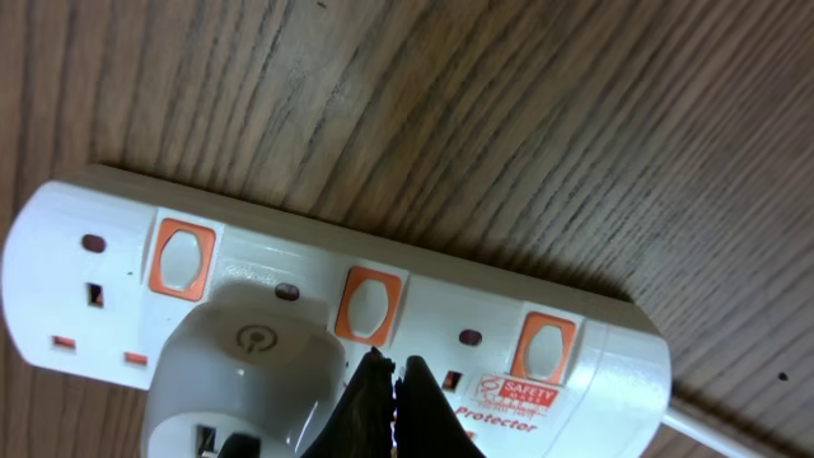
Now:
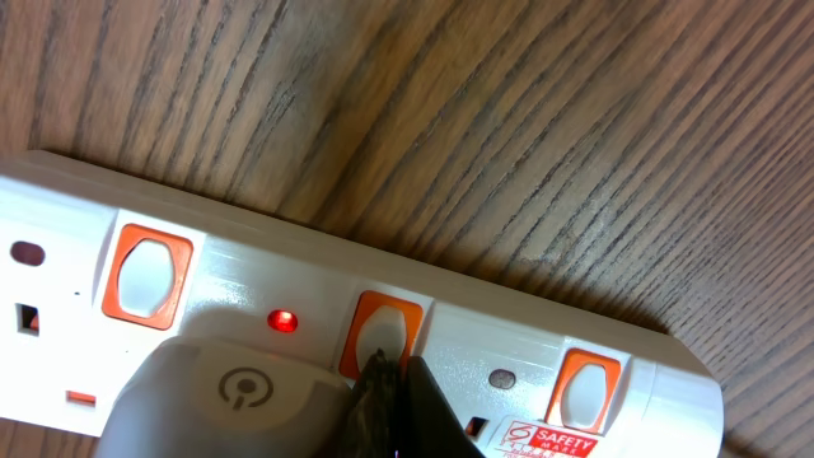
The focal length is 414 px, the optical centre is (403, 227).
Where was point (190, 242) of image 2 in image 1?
[213, 231]
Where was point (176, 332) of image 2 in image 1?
[204, 301]
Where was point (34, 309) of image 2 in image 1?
[99, 287]
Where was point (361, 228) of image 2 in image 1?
[352, 216]
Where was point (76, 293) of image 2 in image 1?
[129, 273]
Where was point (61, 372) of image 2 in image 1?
[119, 335]
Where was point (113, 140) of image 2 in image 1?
[151, 153]
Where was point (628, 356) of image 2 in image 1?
[582, 318]
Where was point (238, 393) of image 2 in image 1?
[250, 342]
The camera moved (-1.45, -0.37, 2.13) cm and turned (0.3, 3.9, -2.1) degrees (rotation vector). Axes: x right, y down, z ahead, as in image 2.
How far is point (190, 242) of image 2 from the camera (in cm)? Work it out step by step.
Same point in image 1: (213, 231)
Lens distortion: small
With the camera's turn undone = (213, 231) rotated by (-0.3, -3.9, 2.1) degrees = (178, 226)
Shift in y = 226 − 242 = -16 px
Pixels from centre = 226 − 227 = -1 px
Depth = (focal length × move down − pixels from centre × move ahead) / shift = (414 × (-0.37) − (-1) × 2.13) / (-16) = (-153.18 − (-2.13)) / (-16) = -151.05 / (-16) = 9.4 cm
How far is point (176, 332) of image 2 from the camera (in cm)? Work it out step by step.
Same point in image 1: (204, 301)
Lens distortion: small
With the camera's turn undone = (204, 301) rotated by (-0.3, -3.9, 2.1) degrees = (165, 298)
Shift in y = 298 − 332 = -34 px
Pixels from centre = 298 − 227 = 71 px
Depth = (focal length × move down − pixels from centre × move ahead) / shift = (414 × (-0.37) − 71 × 2.13) / (-34) = (-153.18 − 151.23) / (-34) = -304.41 / (-34) = 9.0 cm
